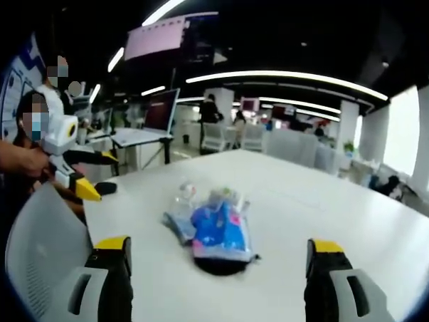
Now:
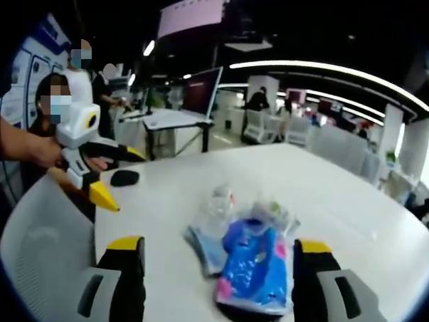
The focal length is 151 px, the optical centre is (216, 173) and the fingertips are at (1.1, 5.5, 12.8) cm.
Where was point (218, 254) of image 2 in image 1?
[189, 229]
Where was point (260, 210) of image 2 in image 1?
[215, 195]
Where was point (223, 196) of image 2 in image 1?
[186, 189]
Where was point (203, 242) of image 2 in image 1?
[177, 221]
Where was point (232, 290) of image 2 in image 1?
[203, 246]
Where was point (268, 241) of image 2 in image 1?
[223, 212]
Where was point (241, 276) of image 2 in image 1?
[208, 237]
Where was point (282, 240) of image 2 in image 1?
[235, 212]
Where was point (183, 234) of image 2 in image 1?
[159, 220]
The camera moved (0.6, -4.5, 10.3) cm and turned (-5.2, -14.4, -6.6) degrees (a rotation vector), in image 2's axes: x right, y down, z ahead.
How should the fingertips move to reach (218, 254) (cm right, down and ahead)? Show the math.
Same point in image 1: (189, 229)
Lens distortion: too large to triangulate
Depth by eye ≈ 22.5 cm
Right of the camera ≈ 0.2 cm
Down from the camera ≈ 13.5 cm
Offset = (right, down, depth) - fingertips = (0.2, 13.5, 22.5) - (1.1, 5.5, 12.8) = (-0.9, 8.0, 9.7) cm
Is that point where the fingertips would close? no
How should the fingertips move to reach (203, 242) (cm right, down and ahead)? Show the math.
Same point in image 1: (177, 221)
Lens distortion: small
Without the rotation = (177, 221) rotated by (5.2, 14.4, 6.6) degrees = (212, 202)
Parallax in y = 202 - 242 = -40 px
Pixels from centre = 202 - 173 = 29 px
Depth = (focal length × move down - pixels from centre × move ahead) / parallax = (151 × (-4.5) - 29 × 10.3) / (-40) = (-679.5 - 298.7) / (-40) = -978.2 / (-40) = 24.5 cm
Right of the camera ≈ -2.2 cm
Down from the camera ≈ 12.1 cm
Offset = (right, down, depth) - fingertips = (-2.2, 12.1, 24.5) - (1.1, 5.5, 12.8) = (-3.3, 6.6, 11.7) cm
Is that point where the fingertips would close? no
